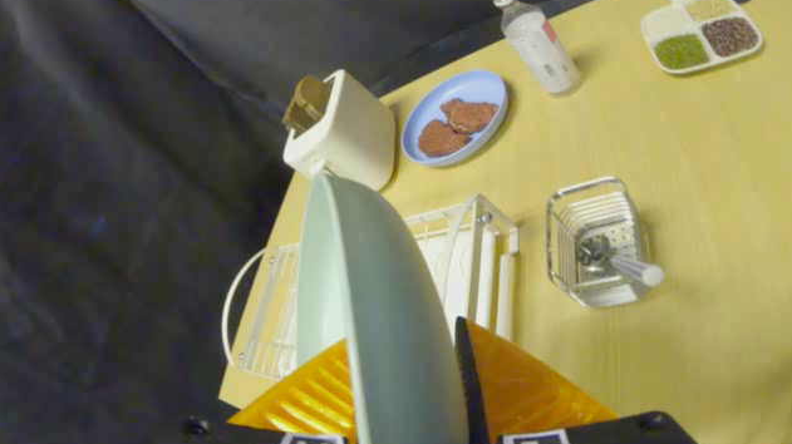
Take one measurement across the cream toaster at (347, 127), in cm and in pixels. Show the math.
Actual size ≈ 20.6 cm
Endpoints: (285, 115), (397, 138)
Apparent size = √((397 − 285)² + (138 − 115)²) = 114 px
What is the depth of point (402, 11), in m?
0.902
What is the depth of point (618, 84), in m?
0.516
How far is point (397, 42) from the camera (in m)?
0.990
